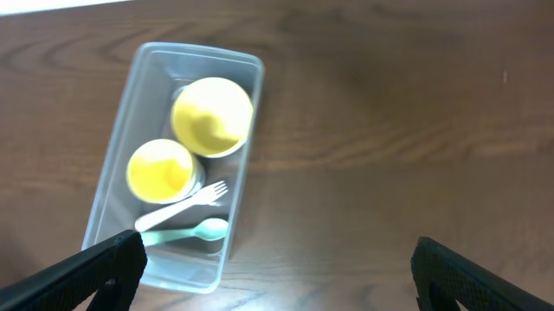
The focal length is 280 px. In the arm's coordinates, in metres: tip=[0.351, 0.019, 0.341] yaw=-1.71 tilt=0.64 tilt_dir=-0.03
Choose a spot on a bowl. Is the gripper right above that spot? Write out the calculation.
Bowl: at (212, 116)
Going straight down, the gripper lands at: (292, 222)
Offset right in the picture ≈ -0.128 m
Offset up in the picture ≈ 0.167 m
Picture right, in the arm's axes = (cos(yaw), sin(yaw)) = (cos(-1.71), sin(-1.71)) = (-0.139, -0.990)
Picture up, in the arm's axes = (-sin(yaw), cos(yaw)) = (0.990, -0.139)
Move = offset right × picture right + offset up × picture up = -0.128 × (-0.139, -0.990) + 0.167 × (0.990, -0.139) = (0.183, 0.104) m
New position = tip + move = (0.351, 0.019) + (0.183, 0.104) = (0.534, 0.123) m
Length of the move = √(0.183² + 0.104²) = 0.210 m
Lined up (within 0.02 m)? 0.210 ≥ 0.02, so no
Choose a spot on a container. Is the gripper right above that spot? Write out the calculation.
Container: at (181, 264)
Going straight down, the gripper lands at: (292, 222)
Offset right in the picture ≈ -0.175 m
Offset up in the picture ≈ -0.068 m
Picture right, in the arm's axes = (cos(yaw), sin(yaw)) = (cos(-1.71), sin(-1.71)) = (-0.139, -0.990)
Picture up, in the arm's axes = (-sin(yaw), cos(yaw)) = (0.990, -0.139)
Move = offset right × picture right + offset up × picture up = -0.175 × (-0.139, -0.990) + (-0.068) × (0.990, -0.139) = (-0.043, 0.183) m
New position = tip + move = (0.351, 0.019) + (-0.043, 0.183) = (0.308, 0.202) m
Length of the move = √((-0.043)² + 0.183²) = 0.188 m
Lined up (within 0.02 m)? 0.188 ≥ 0.02, so no
